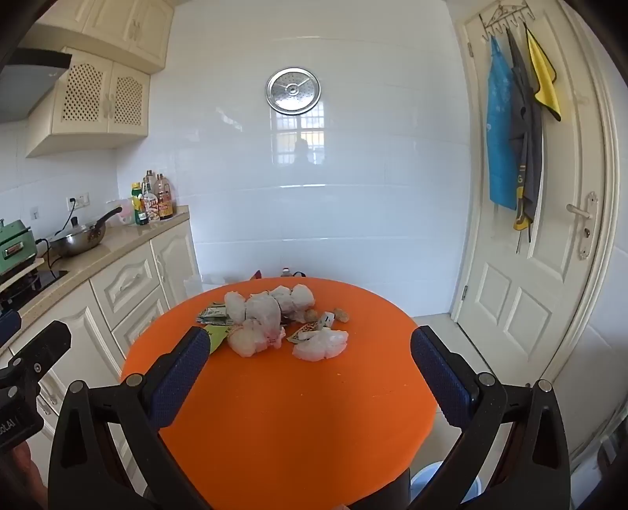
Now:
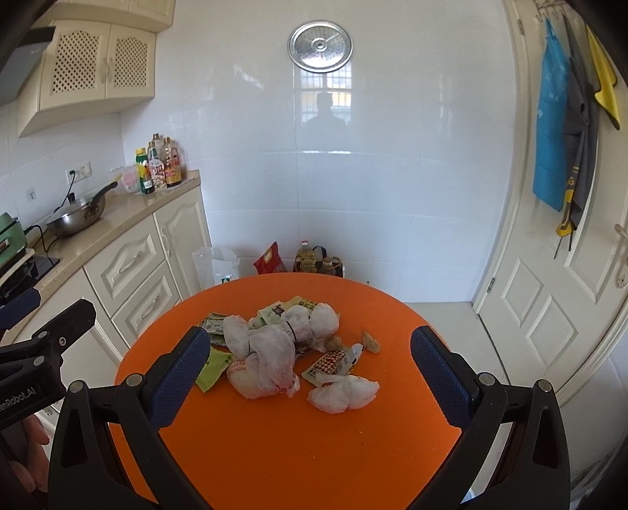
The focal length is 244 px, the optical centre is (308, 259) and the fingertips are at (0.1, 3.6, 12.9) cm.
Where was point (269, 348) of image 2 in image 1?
[261, 309]
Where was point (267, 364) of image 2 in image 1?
[260, 322]
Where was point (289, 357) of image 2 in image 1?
[276, 317]
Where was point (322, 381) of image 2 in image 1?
[303, 338]
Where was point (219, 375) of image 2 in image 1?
[221, 341]
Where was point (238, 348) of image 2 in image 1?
[236, 315]
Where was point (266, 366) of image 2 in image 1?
[259, 324]
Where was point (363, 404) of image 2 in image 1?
[338, 351]
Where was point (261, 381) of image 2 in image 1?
[255, 335]
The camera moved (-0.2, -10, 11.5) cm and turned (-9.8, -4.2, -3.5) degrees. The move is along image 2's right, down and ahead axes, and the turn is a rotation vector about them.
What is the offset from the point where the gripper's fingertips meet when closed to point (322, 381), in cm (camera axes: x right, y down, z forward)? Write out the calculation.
Same point in image 1: (303, 338)
Lens distortion: too large to triangulate
Depth ≈ 29.8 cm
Right of the camera ≈ 1.8 cm
Down from the camera ≈ 16.5 cm
From the fingertips = (right, down, depth) - fingertips = (1.8, 16.5, 29.8) - (0.1, 3.6, 12.9) = (1.7, 12.9, 16.9) cm
Would closing now pinch that exact spot? no
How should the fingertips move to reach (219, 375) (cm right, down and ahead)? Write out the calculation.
Same point in image 1: (221, 341)
Lens distortion: too large to triangulate
Depth ≈ 31.1 cm
Right of the camera ≈ -13.1 cm
Down from the camera ≈ 17.2 cm
From the fingertips = (right, down, depth) - fingertips = (-13.1, 17.2, 31.1) - (0.1, 3.6, 12.9) = (-13.2, 13.6, 18.2) cm
Would closing now pinch that exact spot? no
